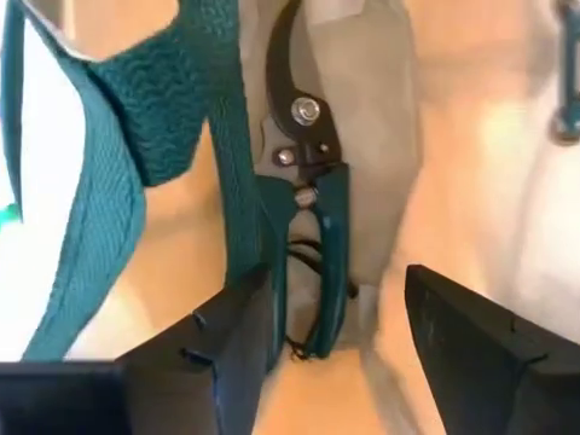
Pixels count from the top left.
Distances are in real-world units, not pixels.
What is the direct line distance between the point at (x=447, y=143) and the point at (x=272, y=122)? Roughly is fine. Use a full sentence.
As the crow flies, the point at (x=447, y=143) to the point at (x=272, y=122) is 8 centimeters.
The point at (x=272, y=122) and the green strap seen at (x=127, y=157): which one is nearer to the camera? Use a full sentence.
Looking at the point at (x=272, y=122) and the green strap seen at (x=127, y=157), what sits nearer the lens is the green strap seen at (x=127, y=157).
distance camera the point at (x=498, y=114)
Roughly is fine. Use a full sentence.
The camera sees the point at (x=498, y=114) at a depth of 18 centimeters.
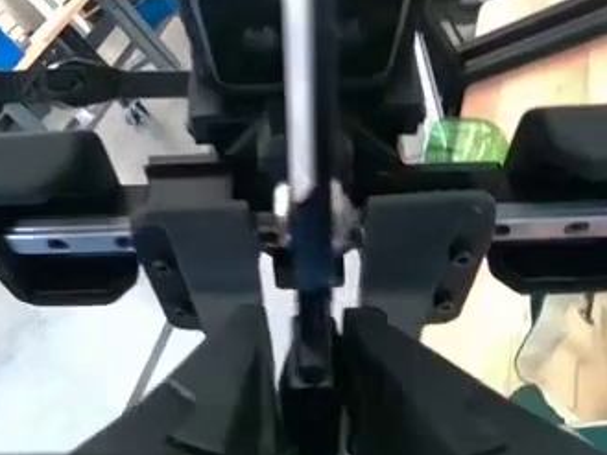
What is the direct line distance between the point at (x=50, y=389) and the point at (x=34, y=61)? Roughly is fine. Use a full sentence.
As the crow flies, the point at (x=50, y=389) to the point at (x=34, y=61) is 184 centimeters.
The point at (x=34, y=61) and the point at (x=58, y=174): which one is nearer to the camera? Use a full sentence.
Looking at the point at (x=34, y=61) and the point at (x=58, y=174), what sits nearer the lens is the point at (x=58, y=174).
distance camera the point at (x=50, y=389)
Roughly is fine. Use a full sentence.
The camera sees the point at (x=50, y=389) at a depth of 265 centimeters.
